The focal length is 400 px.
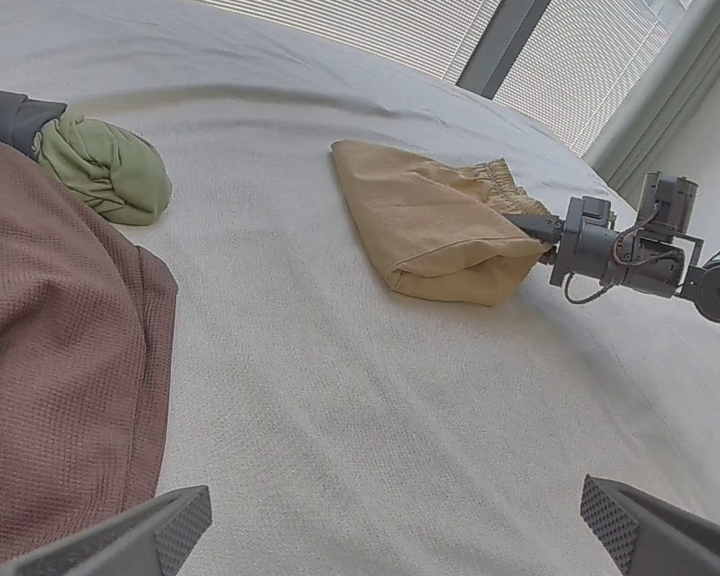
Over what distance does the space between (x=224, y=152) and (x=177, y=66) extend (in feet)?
0.821

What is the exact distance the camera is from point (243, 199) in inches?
14.56

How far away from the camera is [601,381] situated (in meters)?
0.395

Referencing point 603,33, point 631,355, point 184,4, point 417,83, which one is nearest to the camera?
point 631,355

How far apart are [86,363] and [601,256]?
44.8 centimetres

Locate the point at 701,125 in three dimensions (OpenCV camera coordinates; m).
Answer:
(1.682, -0.823, 1.475)

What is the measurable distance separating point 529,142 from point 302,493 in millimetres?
1176

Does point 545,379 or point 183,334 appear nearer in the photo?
point 183,334

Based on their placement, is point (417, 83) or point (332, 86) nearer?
point (332, 86)

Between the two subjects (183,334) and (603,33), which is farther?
(603,33)

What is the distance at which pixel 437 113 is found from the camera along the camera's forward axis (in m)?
0.870

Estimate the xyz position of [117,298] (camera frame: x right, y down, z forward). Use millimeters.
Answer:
(-145, 6, 219)

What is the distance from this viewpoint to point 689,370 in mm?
495

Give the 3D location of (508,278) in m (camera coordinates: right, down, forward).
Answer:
(0.155, -0.010, 0.397)

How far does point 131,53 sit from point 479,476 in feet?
2.292

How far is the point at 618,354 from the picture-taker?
44.5 centimetres

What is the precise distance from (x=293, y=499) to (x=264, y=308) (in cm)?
14.0

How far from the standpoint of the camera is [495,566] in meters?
0.212

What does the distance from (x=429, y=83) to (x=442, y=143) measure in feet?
1.786

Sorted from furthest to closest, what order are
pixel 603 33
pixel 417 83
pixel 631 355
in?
pixel 603 33
pixel 417 83
pixel 631 355

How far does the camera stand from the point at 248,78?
0.585 meters

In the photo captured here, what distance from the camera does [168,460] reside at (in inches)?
7.70

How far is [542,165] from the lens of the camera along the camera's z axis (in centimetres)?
94.7
